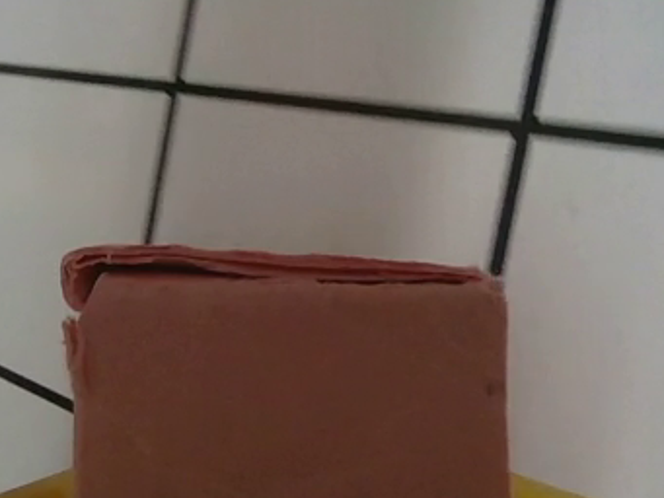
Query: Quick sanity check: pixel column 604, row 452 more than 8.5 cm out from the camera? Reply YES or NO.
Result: YES
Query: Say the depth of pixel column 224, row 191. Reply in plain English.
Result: Maybe 20.4 cm.
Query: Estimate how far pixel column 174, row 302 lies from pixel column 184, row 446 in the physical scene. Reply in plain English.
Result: Approximately 1.3 cm.
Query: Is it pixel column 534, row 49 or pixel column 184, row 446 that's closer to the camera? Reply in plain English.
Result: It looks like pixel column 184, row 446 is nearer.
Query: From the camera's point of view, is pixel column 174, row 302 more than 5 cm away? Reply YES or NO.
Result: YES
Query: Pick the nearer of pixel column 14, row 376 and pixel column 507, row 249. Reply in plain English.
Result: Pixel column 507, row 249 is closest.
